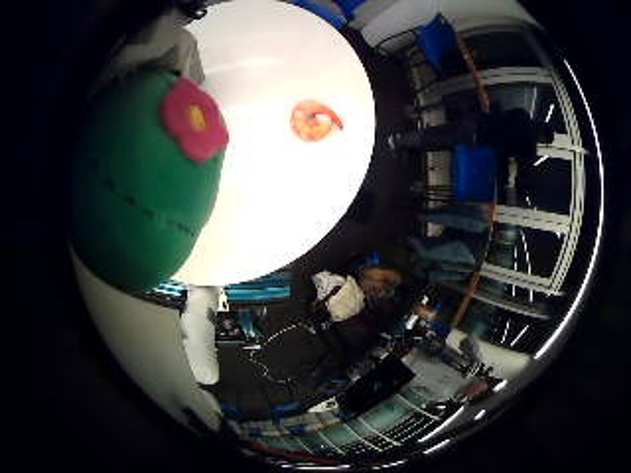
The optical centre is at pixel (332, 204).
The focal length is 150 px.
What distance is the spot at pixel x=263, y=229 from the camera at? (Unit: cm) 36.4 cm
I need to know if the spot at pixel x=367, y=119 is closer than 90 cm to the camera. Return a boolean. true
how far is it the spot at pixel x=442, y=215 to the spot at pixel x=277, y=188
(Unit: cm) 129.6 cm
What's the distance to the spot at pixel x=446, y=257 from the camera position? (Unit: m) 0.937 m
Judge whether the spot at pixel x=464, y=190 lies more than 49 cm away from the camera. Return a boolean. true
